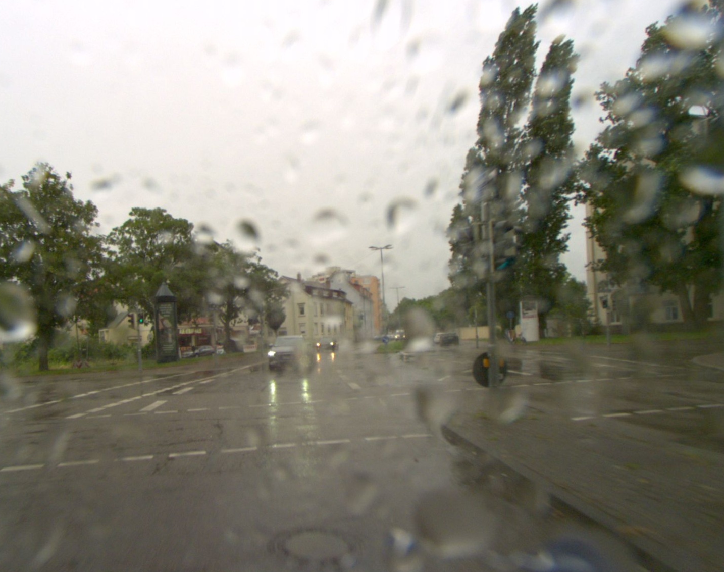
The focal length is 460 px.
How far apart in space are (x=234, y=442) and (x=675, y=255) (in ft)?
156

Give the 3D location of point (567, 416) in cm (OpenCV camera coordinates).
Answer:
(360, 244, 920)

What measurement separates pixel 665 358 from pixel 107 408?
5804cm

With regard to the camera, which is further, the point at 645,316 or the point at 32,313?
the point at 645,316

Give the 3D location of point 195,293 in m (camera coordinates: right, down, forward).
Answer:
(-11.57, 0.39, 30.04)

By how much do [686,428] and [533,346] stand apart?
32.4 meters

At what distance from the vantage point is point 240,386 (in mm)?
14709

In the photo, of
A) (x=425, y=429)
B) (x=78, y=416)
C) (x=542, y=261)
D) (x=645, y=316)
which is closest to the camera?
(x=425, y=429)

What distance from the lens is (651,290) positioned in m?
56.6

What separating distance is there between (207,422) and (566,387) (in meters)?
9.50

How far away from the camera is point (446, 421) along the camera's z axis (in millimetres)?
8650

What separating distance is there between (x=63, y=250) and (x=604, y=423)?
85.4 feet

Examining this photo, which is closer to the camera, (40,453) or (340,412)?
(40,453)

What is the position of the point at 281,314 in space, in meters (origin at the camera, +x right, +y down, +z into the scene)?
(-13.76, 4.59, 75.12)

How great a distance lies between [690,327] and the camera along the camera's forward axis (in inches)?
1756

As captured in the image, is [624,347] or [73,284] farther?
[624,347]

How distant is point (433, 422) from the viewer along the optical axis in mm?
8636

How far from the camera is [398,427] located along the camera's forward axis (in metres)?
8.11

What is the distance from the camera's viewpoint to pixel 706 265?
40.4 m

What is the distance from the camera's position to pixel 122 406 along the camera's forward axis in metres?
10.5

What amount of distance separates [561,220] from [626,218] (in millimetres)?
6409

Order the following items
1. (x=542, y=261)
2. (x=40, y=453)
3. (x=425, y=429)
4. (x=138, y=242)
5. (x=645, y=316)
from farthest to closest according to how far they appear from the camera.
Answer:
(x=645, y=316), (x=542, y=261), (x=138, y=242), (x=425, y=429), (x=40, y=453)

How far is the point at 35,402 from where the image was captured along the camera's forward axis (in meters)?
11.7
